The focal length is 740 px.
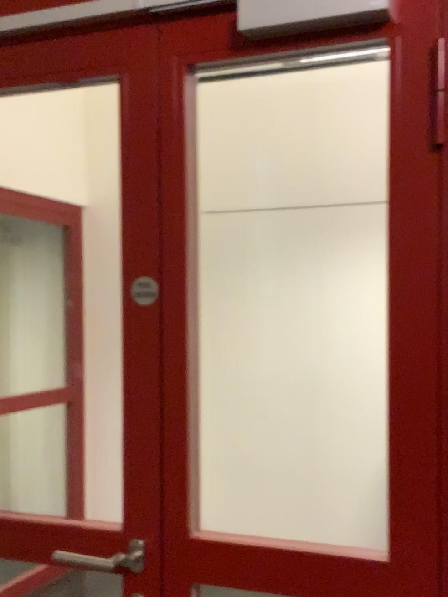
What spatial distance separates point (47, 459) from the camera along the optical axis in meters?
4.57

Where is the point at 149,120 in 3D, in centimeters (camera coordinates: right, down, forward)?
(-15, -36, 152)

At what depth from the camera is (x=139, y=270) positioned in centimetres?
153

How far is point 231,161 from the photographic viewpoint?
440cm

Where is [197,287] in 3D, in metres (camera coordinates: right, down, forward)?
(-0.16, -0.06, 4.40)

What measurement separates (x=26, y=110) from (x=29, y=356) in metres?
1.67

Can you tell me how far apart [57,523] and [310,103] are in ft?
10.3

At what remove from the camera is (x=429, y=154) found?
1290mm

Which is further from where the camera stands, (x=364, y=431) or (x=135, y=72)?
(x=364, y=431)

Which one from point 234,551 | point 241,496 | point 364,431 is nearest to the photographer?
point 234,551

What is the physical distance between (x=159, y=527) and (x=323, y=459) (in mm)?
2776

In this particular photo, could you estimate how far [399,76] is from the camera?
1.32m

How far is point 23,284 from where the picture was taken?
497 cm

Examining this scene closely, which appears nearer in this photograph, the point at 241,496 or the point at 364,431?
the point at 364,431

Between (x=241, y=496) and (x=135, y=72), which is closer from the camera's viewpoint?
(x=135, y=72)

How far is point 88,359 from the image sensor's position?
4.48m

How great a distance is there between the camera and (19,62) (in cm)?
165

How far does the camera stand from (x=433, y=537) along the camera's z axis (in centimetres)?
128

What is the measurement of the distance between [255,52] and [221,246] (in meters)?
2.99

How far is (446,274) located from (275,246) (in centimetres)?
302

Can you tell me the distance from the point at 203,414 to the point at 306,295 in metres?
0.95

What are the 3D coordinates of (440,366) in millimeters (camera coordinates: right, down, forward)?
(378, 119, 1266)

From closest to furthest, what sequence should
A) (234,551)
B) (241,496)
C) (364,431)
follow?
(234,551)
(364,431)
(241,496)
